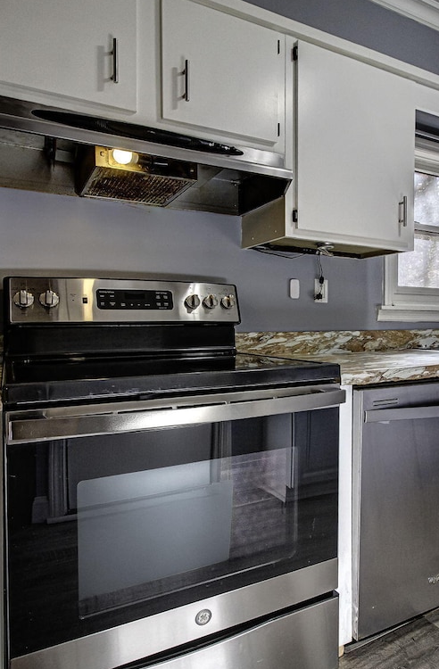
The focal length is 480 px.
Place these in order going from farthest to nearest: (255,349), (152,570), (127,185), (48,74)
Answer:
(255,349) > (127,185) > (48,74) > (152,570)

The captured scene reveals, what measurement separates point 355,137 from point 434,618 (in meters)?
1.86

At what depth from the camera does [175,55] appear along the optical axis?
1574 millimetres

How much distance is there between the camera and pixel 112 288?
1.62 meters

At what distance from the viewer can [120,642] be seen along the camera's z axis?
1101 mm

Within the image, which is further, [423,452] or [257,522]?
[423,452]

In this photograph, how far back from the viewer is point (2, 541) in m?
1.05

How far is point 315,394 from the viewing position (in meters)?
1.36

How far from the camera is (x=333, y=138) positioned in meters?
1.89

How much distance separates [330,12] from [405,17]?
0.48m

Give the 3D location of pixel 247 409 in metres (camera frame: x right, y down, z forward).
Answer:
(0.07, 0.20, 1.24)

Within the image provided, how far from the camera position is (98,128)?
1.38m

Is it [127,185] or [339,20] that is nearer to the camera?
[127,185]

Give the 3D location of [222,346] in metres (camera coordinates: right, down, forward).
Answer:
(0.01, 0.05, 1.78)

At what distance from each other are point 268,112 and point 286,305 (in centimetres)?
78

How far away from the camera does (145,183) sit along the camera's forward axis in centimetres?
168

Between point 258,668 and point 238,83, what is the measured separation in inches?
71.1

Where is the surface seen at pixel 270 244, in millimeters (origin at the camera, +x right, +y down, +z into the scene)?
(216, -370, 2027)

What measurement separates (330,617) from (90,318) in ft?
3.88

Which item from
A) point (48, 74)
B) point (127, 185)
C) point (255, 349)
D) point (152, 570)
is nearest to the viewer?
point (152, 570)

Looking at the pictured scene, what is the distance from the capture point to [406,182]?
2.08m

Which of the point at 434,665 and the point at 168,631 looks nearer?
the point at 168,631

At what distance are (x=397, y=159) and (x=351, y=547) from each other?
1564 mm
